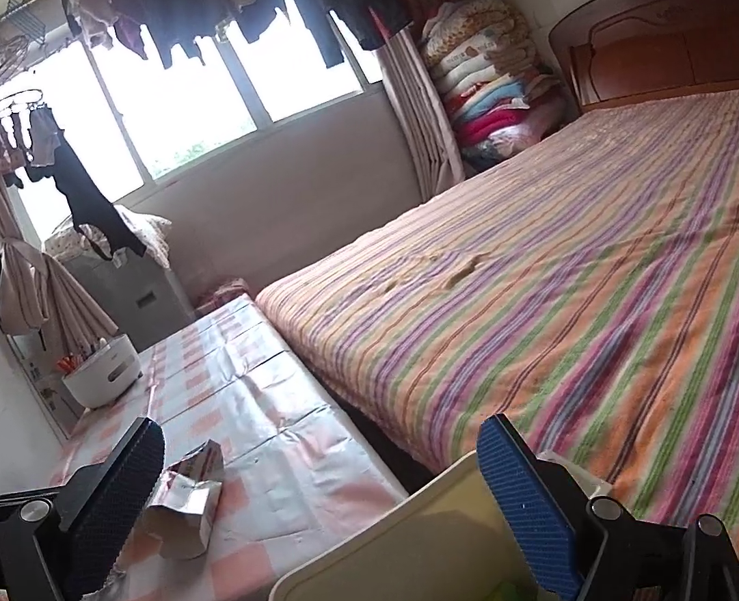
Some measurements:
lens-to-spot at pixel <221, 6> distance: 1.56 meters
camera range to the spot at pixel <458, 58>: 2.22 meters
point-to-point distance the spot at pixel <221, 6>–the spot at pixel <458, 58>: 1.40 meters
depth to the spot at pixel <247, 370>: 0.72 meters
depth at the spot at pixel <150, 237>: 1.60 meters
the spot at pixel <440, 163> distance from viewpoint: 2.58 meters
point-to-point distance the spot at pixel <440, 163>–the spot at pixel <248, 221>: 1.26 meters
camera depth of the spot at pixel <248, 221>: 2.34 meters
